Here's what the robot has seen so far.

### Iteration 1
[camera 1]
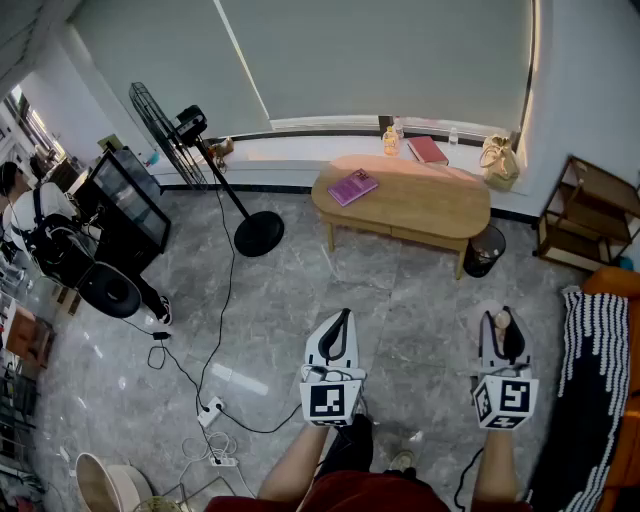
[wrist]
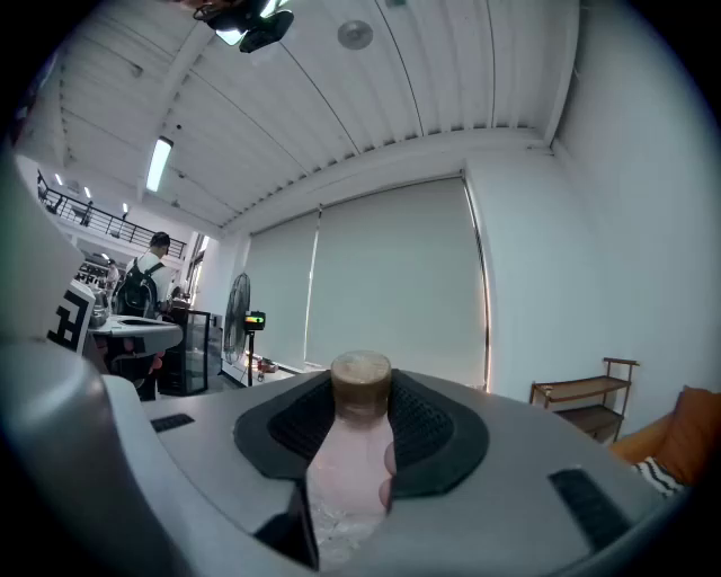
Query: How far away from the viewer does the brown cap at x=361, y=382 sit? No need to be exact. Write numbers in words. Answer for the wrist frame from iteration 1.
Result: nine centimetres
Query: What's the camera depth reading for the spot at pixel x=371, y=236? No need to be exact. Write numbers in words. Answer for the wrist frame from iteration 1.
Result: one hundred seventy-three centimetres

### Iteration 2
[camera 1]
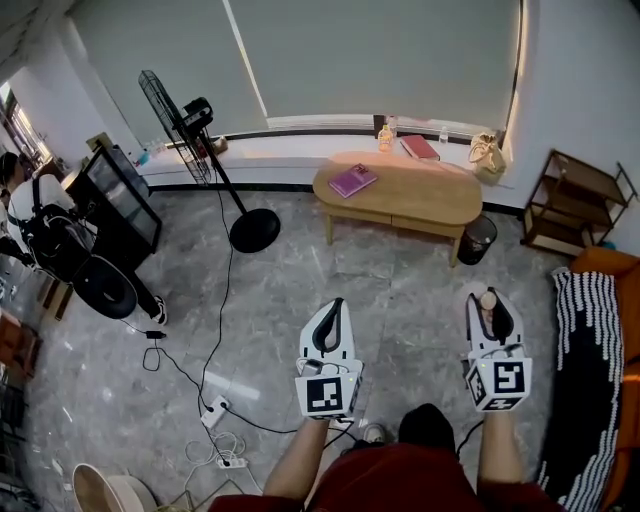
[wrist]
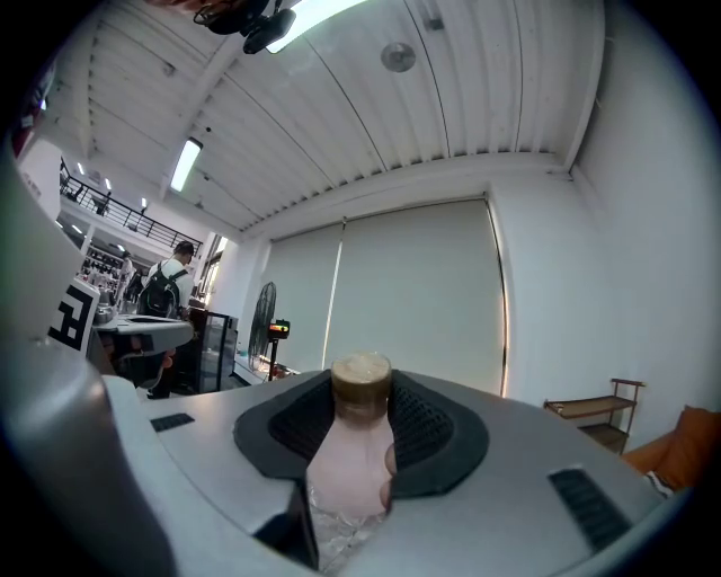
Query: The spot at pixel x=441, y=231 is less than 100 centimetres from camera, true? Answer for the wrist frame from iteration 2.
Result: no
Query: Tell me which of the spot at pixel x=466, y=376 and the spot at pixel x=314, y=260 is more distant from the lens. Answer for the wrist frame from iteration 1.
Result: the spot at pixel x=314, y=260
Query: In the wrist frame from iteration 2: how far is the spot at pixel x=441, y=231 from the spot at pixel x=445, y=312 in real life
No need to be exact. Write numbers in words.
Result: eighty-three centimetres
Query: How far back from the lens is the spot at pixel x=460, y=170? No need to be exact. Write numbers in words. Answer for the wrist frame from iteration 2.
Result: one hundred thirty-eight centimetres
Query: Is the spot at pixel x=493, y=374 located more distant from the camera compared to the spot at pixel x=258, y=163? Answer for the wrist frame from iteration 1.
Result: no
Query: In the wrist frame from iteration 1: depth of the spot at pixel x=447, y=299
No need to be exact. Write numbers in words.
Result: one hundred thirty-one centimetres
